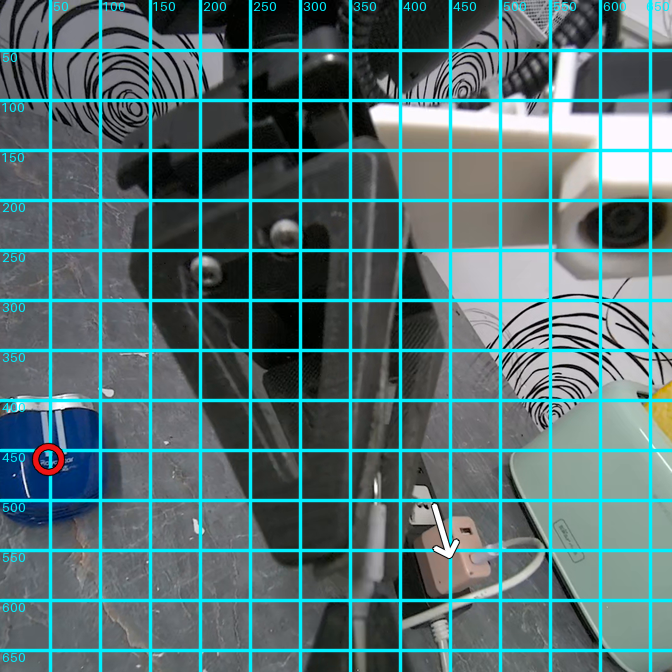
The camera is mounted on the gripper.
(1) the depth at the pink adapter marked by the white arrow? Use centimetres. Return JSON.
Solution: {"estimate_cm": 29.7}
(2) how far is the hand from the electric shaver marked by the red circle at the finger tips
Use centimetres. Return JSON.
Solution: {"estimate_cm": 21.9}
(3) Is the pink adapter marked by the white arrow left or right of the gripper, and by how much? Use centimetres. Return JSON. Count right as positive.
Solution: {"right_cm": 6.3}
